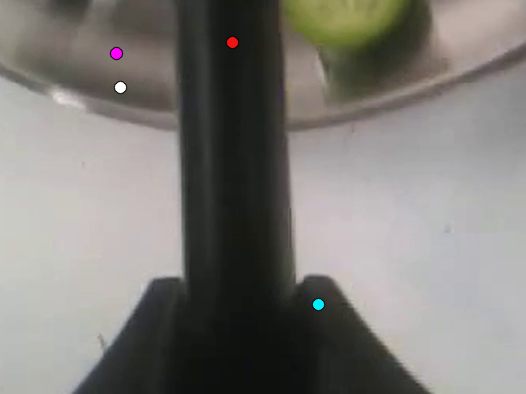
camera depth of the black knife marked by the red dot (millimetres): 98
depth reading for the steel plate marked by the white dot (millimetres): 185
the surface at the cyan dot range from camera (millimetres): 104
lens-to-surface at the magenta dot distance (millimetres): 185
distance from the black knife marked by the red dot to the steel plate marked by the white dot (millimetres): 93
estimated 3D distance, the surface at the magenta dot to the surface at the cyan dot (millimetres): 104
